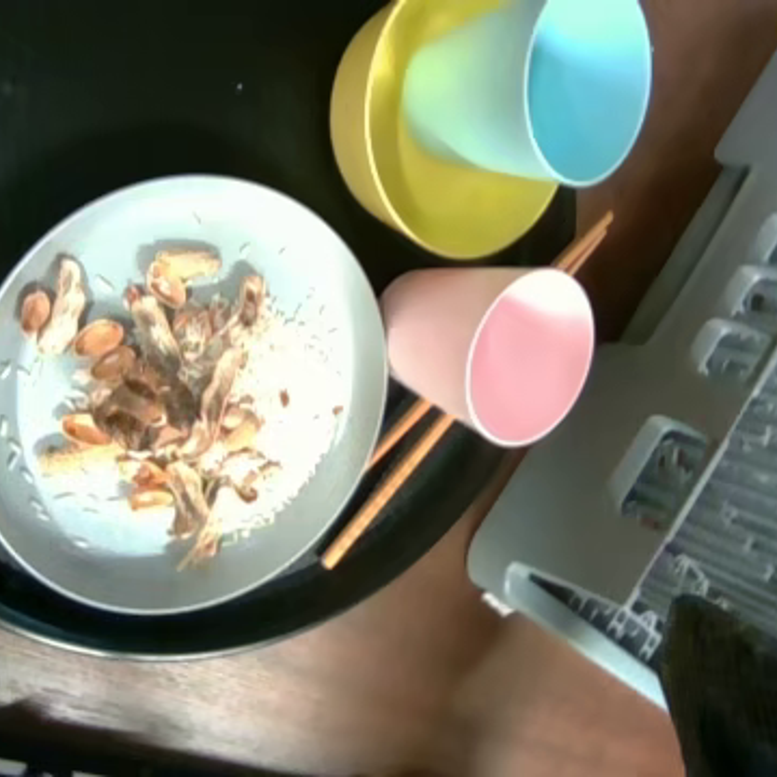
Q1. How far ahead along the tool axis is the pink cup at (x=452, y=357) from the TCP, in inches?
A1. It's 7.9 in.

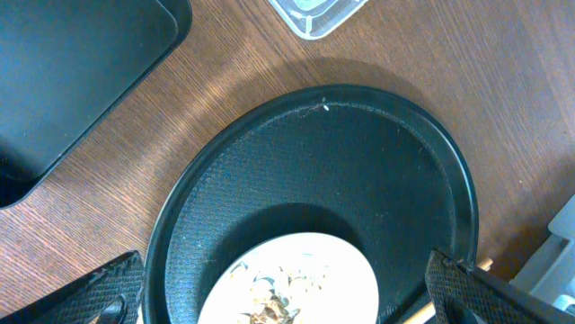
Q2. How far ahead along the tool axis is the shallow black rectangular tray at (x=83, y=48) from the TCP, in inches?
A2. It's 6.0 in.

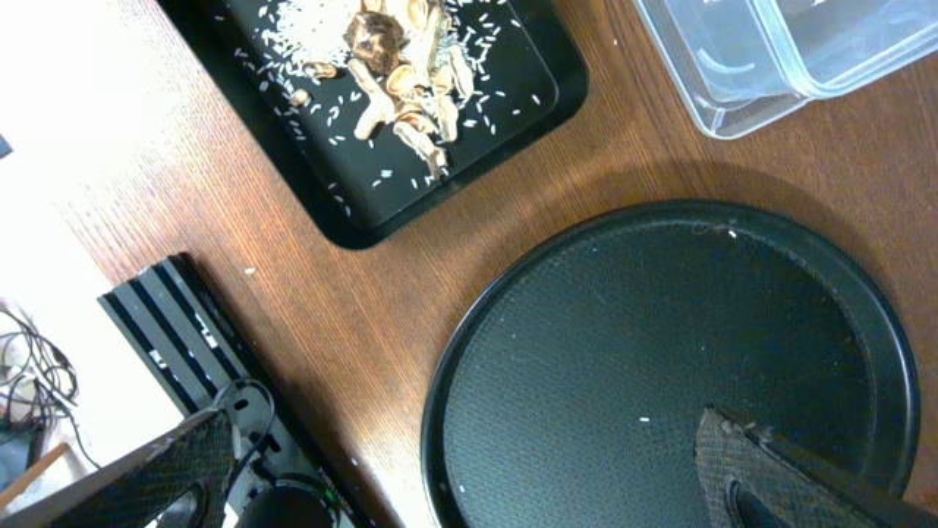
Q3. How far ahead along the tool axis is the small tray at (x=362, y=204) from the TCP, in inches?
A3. It's 9.5 in.

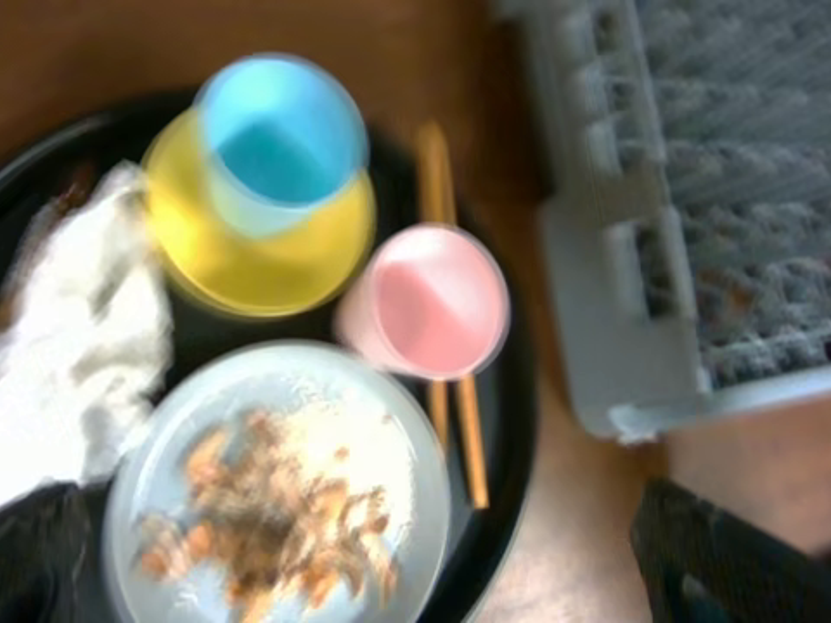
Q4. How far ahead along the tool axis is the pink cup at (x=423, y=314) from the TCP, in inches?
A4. It's 8.9 in.

